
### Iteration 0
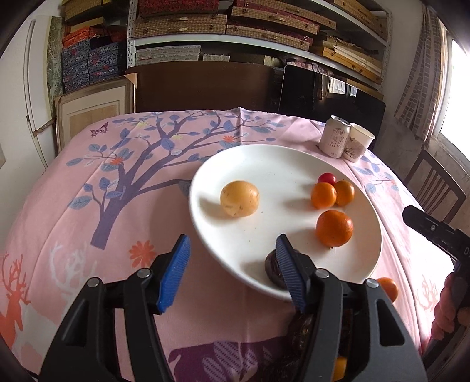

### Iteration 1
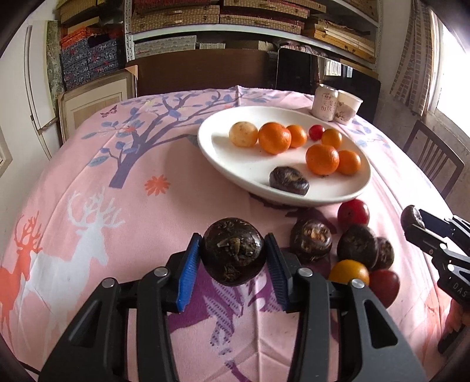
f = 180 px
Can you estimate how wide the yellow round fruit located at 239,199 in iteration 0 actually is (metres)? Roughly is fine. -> About 0.04 m across.
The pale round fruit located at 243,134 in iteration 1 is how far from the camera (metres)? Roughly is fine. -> It's roughly 0.24 m from the lens.
